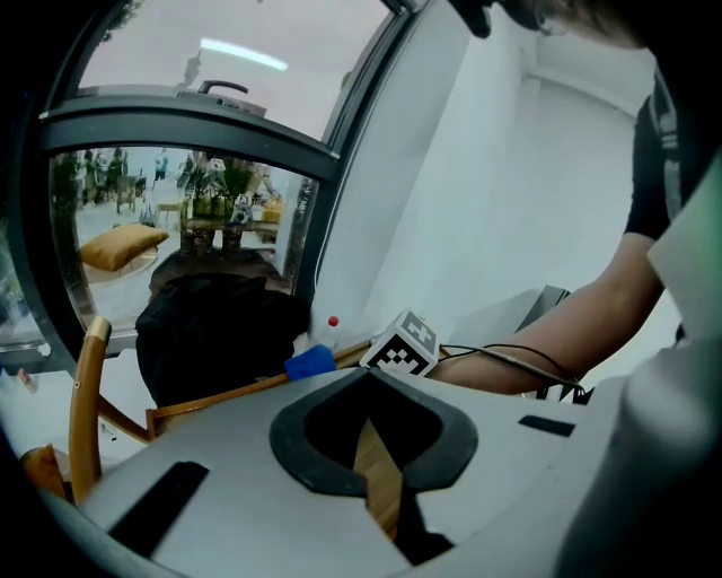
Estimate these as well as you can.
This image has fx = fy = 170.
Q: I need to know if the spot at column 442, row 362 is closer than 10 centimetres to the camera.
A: No.
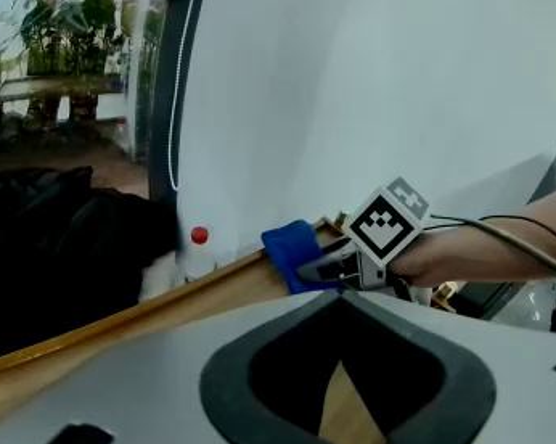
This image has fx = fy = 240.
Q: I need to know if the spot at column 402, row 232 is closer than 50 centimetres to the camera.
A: Yes.
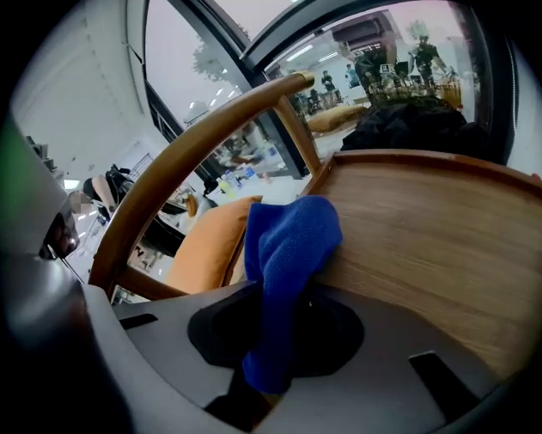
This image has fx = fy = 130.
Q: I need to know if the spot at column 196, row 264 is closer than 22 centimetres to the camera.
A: No.
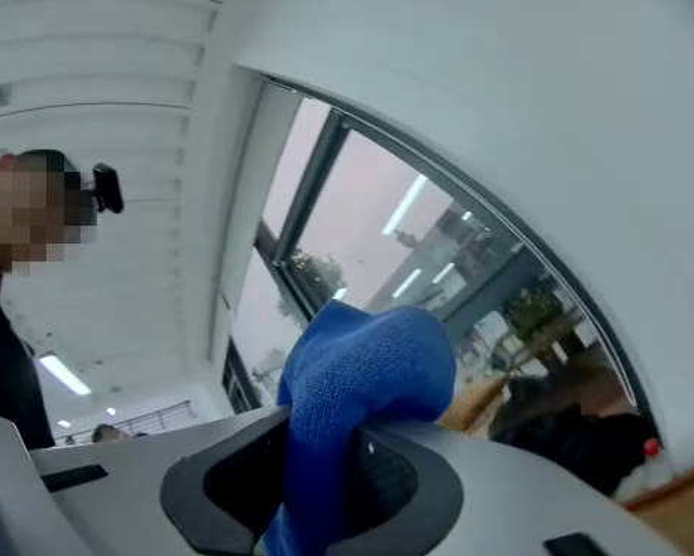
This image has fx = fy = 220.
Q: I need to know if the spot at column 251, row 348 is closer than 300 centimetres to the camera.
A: Yes.
